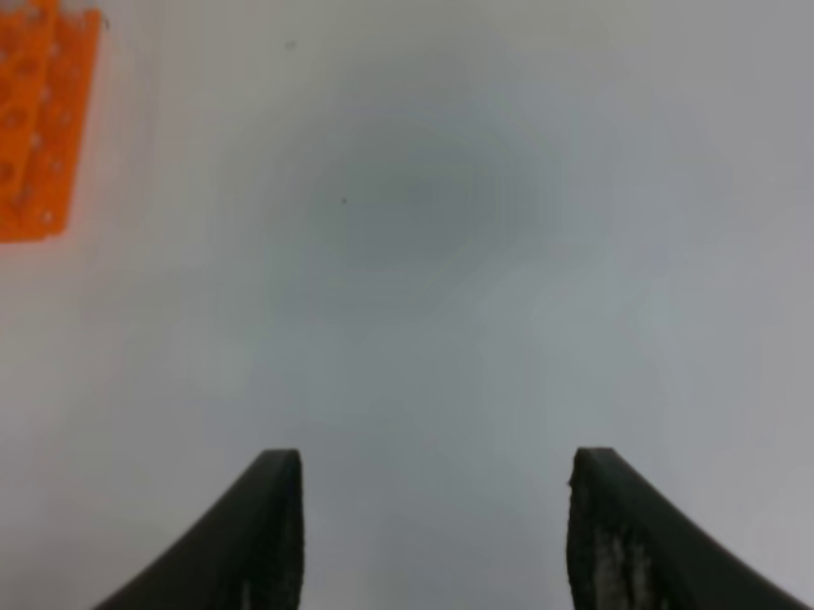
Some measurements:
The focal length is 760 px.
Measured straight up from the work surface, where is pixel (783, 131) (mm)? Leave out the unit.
0
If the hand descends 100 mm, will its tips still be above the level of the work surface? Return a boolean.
true
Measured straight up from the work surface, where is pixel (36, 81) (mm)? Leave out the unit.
48
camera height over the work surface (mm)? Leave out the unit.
375
